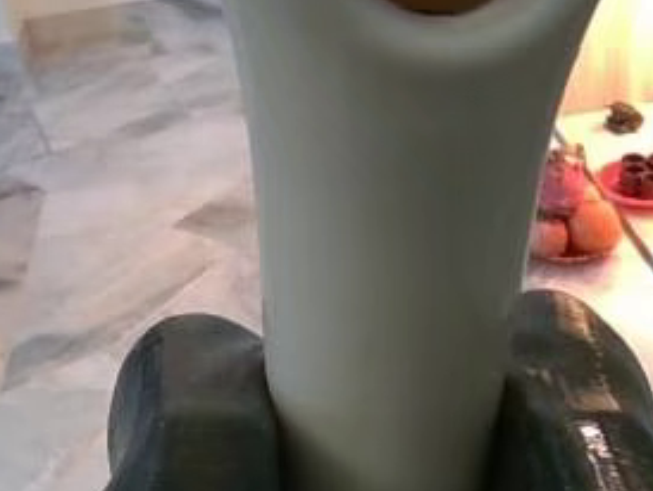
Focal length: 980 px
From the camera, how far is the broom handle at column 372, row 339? Approximately 7.3 centimetres
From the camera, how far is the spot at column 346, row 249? Approximately 6.9 centimetres
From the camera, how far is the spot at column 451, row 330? Approximately 7.3 centimetres
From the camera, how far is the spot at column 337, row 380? Approximately 7.6 centimetres
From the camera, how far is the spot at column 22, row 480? Approximately 117.8 centimetres
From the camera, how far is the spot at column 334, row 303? Approximately 7.2 centimetres
